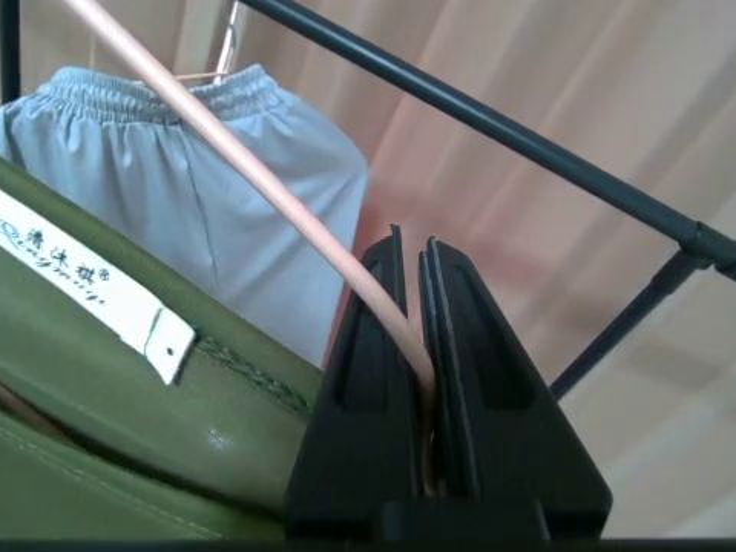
The spot at (479, 164) sits 72 cm from the camera.
In this image, the depth of the spot at (626, 89) is roughly 62 cm.
Straight-line distance, the spot at (578, 226) to the spot at (690, 477): 66 cm.
The range from the camera to the spot at (477, 152) is 71 cm.
From the camera, the spot at (203, 239) is more distant than the spot at (181, 146) by 9 cm.
